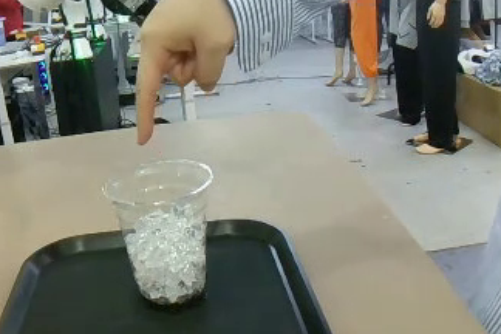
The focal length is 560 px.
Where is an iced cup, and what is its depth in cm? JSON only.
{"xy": [147, 218], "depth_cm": 42.1}
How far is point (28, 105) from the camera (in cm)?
388.4
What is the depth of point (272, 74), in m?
5.342
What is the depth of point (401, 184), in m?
2.849
